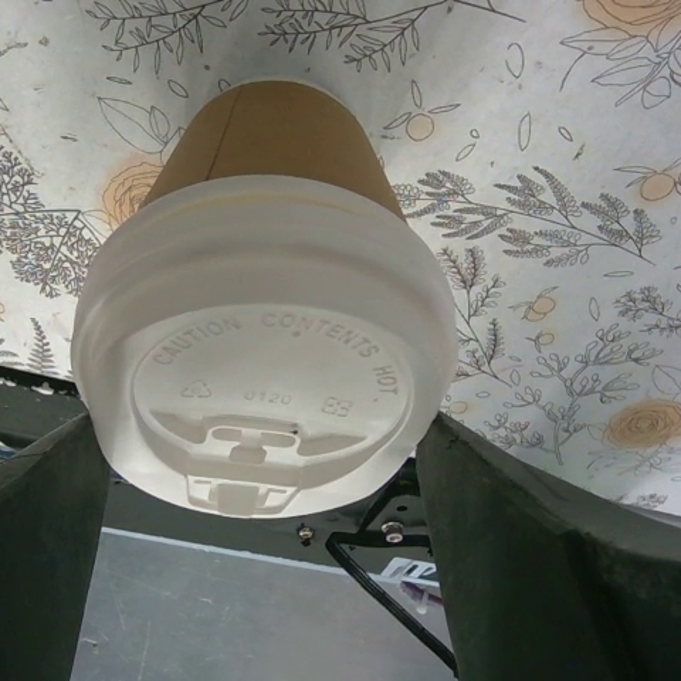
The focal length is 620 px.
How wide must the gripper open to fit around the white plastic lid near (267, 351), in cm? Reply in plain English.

7.6 cm or so.

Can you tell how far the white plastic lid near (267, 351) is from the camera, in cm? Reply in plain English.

Close to 11.3 cm.

